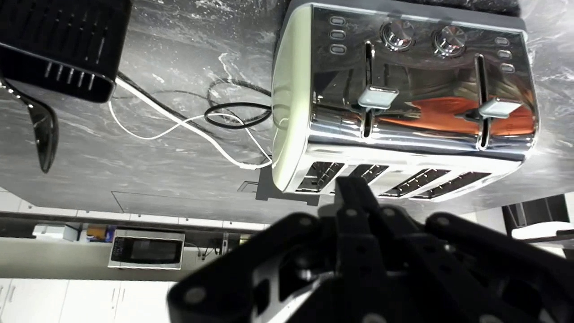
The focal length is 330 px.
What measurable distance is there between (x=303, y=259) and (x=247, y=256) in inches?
1.13

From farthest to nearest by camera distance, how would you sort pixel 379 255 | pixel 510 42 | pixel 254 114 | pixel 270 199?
pixel 270 199, pixel 254 114, pixel 510 42, pixel 379 255

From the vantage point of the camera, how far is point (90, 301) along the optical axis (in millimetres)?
2805

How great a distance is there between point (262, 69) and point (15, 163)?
0.82 m

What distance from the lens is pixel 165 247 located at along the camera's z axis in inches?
123.75

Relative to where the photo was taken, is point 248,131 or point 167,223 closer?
point 248,131

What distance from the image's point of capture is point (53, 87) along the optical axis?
34.8 centimetres

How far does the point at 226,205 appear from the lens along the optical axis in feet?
4.43

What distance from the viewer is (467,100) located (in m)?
0.34

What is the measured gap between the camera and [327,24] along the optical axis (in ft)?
1.12

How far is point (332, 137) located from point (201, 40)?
229 millimetres

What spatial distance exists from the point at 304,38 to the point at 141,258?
10.557 feet

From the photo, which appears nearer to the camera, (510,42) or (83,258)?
(510,42)

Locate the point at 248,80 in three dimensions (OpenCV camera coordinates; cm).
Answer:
(-6.3, -12.6, 50.9)

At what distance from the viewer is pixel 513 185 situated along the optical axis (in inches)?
38.95

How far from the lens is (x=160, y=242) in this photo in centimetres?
314.8

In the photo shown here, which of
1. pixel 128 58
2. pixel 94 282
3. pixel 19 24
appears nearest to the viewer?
pixel 19 24

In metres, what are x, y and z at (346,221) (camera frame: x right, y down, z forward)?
(0.021, 0.022, 0.121)

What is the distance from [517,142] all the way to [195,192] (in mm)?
1000

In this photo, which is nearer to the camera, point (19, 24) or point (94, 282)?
point (19, 24)

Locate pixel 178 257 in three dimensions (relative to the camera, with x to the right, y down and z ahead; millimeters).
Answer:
(-1066, 915, 3156)

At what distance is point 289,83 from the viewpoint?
338mm

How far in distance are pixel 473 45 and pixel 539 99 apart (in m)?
0.28
